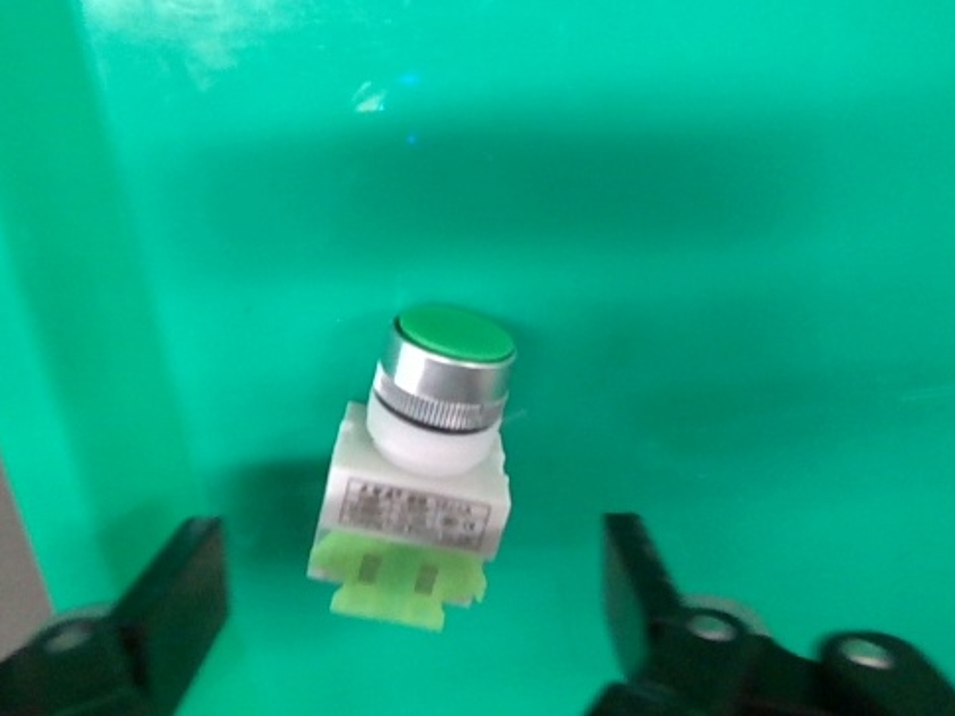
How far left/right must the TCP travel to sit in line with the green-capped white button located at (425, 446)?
I'd say 0.1 inches right.
